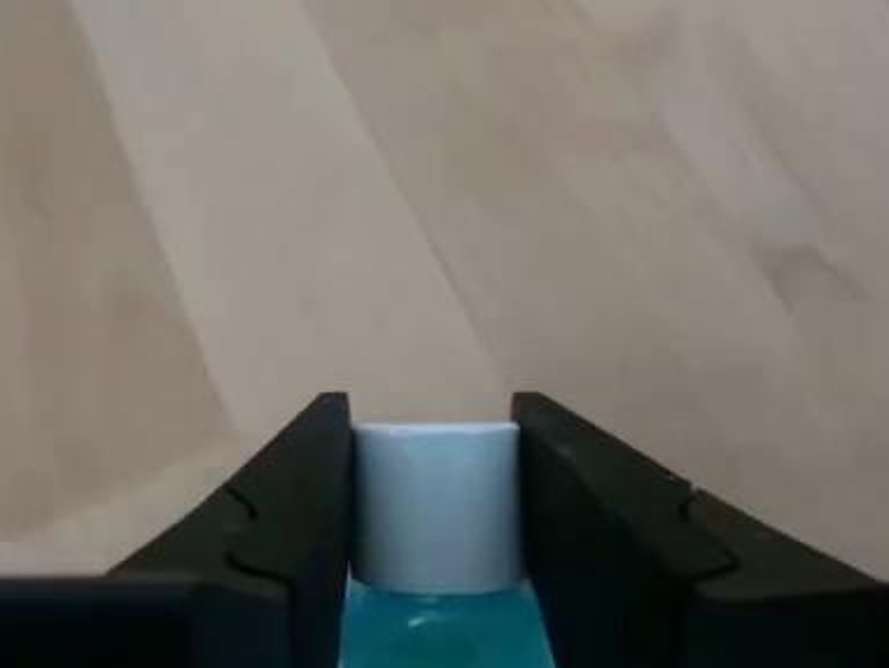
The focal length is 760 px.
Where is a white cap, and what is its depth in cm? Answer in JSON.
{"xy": [437, 547], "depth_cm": 9.3}
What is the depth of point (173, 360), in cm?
14.4
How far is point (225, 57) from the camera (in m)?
0.164
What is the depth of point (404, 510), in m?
0.094
